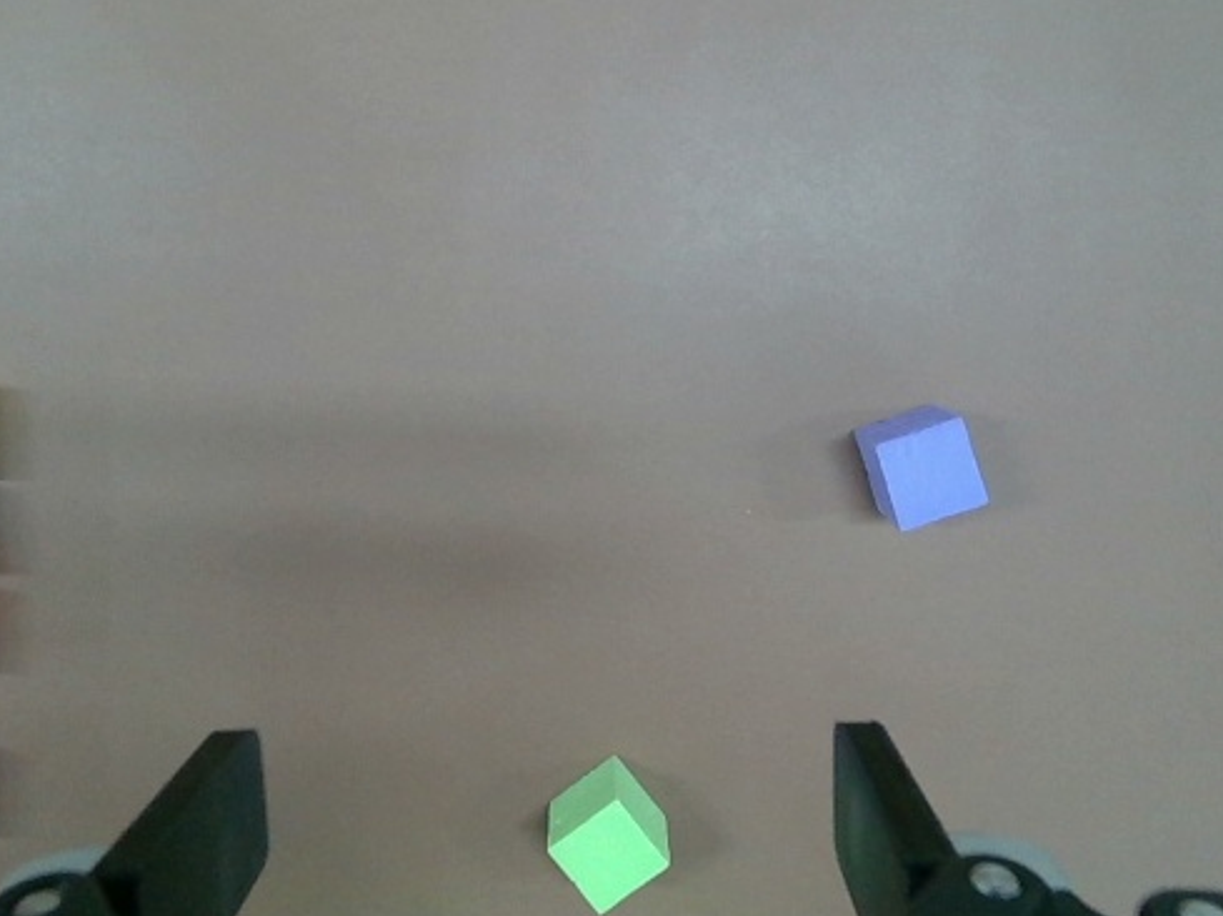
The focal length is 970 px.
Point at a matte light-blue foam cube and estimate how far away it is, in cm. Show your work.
Position in the image: (919, 456)
Edges: (872, 483), (971, 449)
Size in pixels = √((971 - 872)² + (483 - 449)²) = 105 px
Real size ≈ 6.5 cm
Distance from the camera = focal length × real size / size in pixels = 970 × 6.5 / 105 = 60.0 cm
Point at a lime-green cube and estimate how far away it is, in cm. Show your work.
Position in the image: (606, 824)
Edges: (570, 786), (644, 884)
Size in pixels = √((644 - 570)² + (884 - 786)²) = 123 px
Real size ≈ 8.1 cm
Distance from the camera = focal length × real size / size in pixels = 970 × 8.1 / 123 = 63.9 cm
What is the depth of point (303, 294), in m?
0.660
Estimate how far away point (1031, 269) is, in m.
0.650
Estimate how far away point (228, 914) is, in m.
0.143
